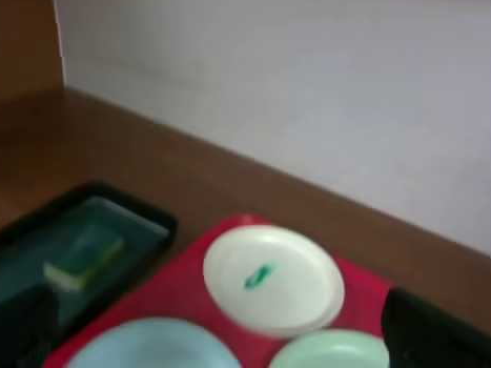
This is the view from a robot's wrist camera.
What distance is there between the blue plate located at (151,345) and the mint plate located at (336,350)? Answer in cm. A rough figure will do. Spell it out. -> Twenty-one centimetres
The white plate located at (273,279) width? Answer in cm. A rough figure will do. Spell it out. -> Nineteen centimetres
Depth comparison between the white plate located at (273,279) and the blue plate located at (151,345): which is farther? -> The white plate
